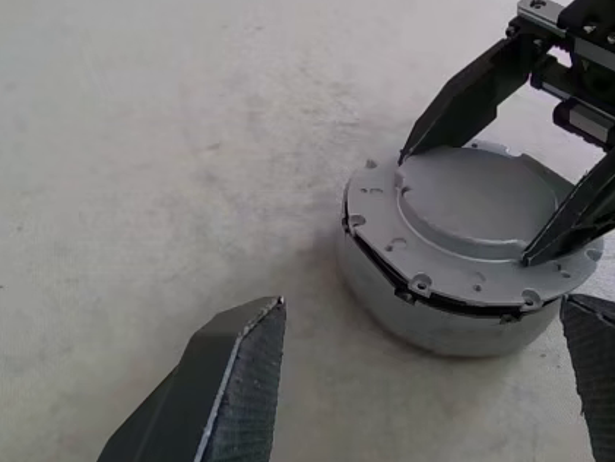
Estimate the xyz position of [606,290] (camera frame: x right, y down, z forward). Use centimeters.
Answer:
(11.0, 2.2, 20.2)

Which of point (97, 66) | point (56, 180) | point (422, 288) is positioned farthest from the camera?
point (97, 66)

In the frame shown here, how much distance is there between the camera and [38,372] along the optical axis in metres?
0.17

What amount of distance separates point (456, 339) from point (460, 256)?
0.089ft

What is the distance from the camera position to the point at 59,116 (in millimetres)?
271

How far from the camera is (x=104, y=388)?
0.17 m

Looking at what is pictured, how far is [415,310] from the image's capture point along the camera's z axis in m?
0.18

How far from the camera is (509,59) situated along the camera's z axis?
0.724 feet

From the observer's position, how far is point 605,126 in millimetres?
205

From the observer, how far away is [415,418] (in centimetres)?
17.6

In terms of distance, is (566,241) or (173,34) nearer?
(566,241)

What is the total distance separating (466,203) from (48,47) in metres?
0.24

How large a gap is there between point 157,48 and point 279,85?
0.239ft

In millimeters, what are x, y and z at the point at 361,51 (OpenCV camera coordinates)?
(31, -100, 328)

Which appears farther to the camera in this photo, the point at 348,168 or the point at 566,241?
the point at 348,168

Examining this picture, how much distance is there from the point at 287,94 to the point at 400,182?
107 millimetres

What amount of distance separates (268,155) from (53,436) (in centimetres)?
14.2

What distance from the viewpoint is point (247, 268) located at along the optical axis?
8.15 inches

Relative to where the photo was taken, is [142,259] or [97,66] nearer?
[142,259]

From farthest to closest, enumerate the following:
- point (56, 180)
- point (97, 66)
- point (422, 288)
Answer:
point (97, 66)
point (56, 180)
point (422, 288)

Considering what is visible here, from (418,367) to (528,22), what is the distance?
13.4 cm

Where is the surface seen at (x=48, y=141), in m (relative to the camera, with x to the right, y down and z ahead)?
(-0.109, -0.038, 0.257)

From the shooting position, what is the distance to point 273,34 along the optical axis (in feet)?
1.12
